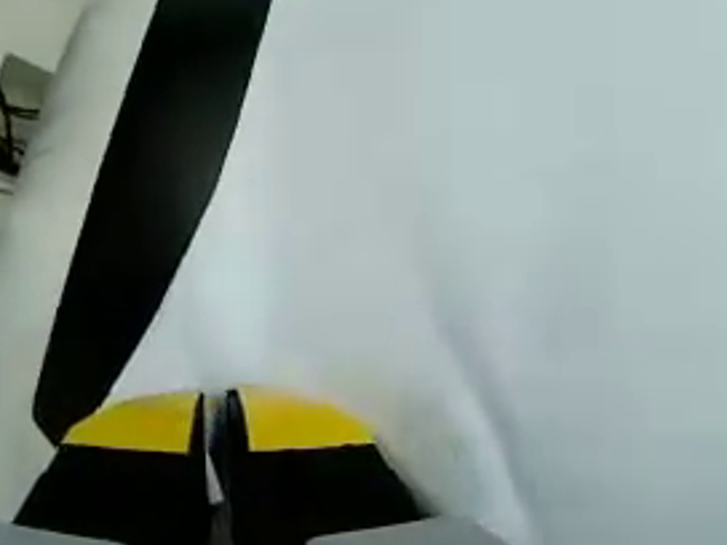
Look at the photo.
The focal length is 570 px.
Quick one: point (76, 156) nearer the lens than point (244, 292)?
no
Let me know the depth of point (148, 38). Give it in m.
~0.244 metres
In terms of distance from the camera, does point (76, 220) exceed point (169, 351)?
yes
Please tell me the depth of point (322, 54) as seen from the camera. Give it in m.
~0.145 metres
What depth would a depth sensor at the camera report for point (57, 300)? Give it in m.
~0.234 metres
